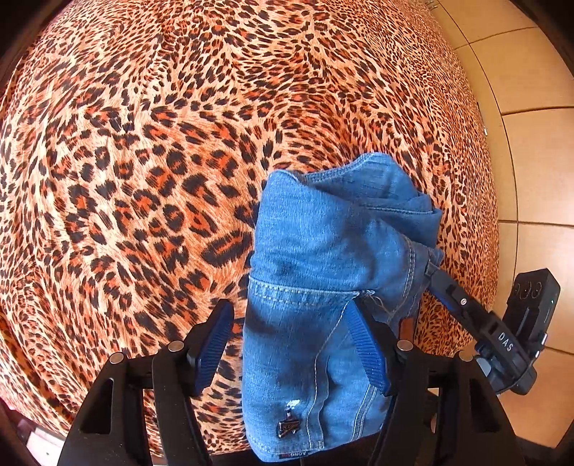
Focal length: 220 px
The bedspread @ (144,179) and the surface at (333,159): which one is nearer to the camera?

The bedspread @ (144,179)

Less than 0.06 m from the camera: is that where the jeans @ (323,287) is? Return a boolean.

False

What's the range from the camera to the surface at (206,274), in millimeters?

Approximately 156 mm

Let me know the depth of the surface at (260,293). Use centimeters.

Approximately 12.7 cm

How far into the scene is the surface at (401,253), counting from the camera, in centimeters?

Approximately 14.5 cm

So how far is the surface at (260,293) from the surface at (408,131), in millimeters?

Approximately 262 mm

